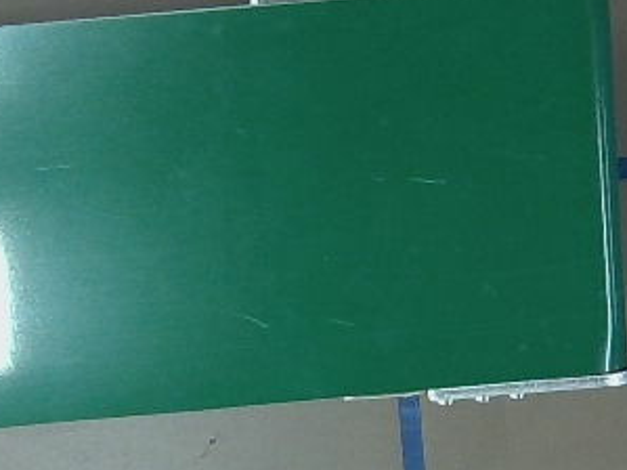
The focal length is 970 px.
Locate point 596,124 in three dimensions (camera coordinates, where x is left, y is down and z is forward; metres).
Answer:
(-0.106, -0.042, 0.357)

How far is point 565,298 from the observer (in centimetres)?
36.5

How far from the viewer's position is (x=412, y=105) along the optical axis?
0.365 meters

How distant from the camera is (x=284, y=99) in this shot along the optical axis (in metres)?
0.371

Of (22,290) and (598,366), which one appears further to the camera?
(22,290)

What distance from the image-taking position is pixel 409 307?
1.221 ft

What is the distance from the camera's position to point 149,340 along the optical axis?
0.386 m

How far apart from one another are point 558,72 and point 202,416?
0.228 meters

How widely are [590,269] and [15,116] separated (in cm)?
22.4

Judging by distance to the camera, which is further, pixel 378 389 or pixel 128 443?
pixel 128 443

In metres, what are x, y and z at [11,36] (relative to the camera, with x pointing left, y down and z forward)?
(0.110, -0.073, 0.381)

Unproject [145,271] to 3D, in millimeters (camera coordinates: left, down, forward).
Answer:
(63, 14, 384)

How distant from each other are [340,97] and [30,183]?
0.122 m

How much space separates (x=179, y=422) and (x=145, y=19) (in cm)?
18.8

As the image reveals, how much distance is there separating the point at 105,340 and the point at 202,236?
5.6 cm

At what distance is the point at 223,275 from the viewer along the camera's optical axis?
1.248ft

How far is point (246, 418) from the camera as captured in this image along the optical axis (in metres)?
0.457

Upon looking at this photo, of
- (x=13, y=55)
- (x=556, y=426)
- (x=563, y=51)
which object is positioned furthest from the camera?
(x=556, y=426)

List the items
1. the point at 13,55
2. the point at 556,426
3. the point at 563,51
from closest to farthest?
1. the point at 563,51
2. the point at 13,55
3. the point at 556,426

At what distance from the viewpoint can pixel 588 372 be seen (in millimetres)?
366

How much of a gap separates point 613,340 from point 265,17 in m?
0.180

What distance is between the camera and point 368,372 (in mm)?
376

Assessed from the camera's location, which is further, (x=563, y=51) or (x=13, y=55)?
(x=13, y=55)
